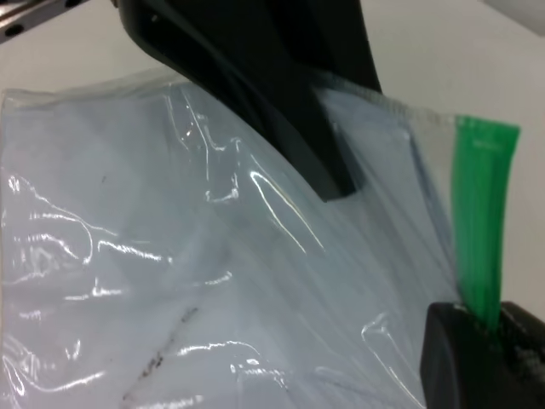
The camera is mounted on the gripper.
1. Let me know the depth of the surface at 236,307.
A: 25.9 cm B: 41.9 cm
A
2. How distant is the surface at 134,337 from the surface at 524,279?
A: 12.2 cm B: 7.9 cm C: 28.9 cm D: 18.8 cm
D
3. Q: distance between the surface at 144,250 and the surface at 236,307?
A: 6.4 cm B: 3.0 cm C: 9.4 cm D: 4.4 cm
A
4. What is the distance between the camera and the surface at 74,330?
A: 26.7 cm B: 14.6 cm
A
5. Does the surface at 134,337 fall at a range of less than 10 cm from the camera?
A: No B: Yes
A
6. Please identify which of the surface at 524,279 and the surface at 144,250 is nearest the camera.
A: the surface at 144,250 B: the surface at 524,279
B
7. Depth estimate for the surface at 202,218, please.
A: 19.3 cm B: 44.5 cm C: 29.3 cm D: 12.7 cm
C
